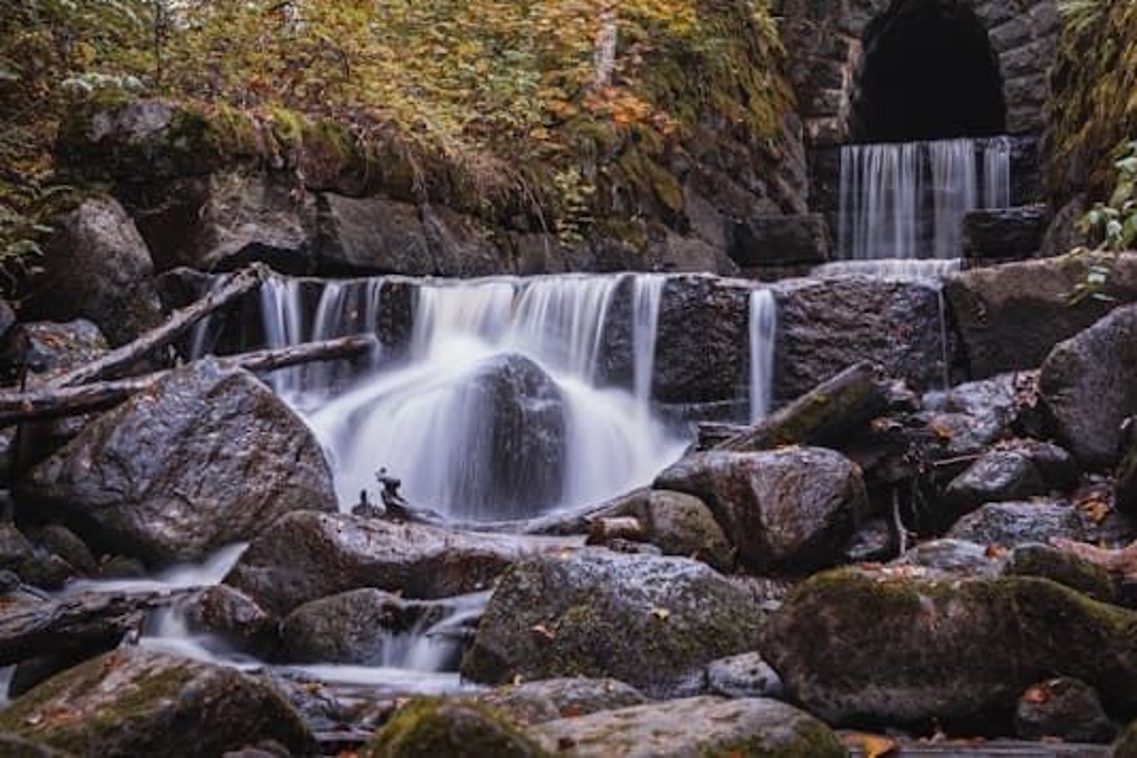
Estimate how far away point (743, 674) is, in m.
4.086
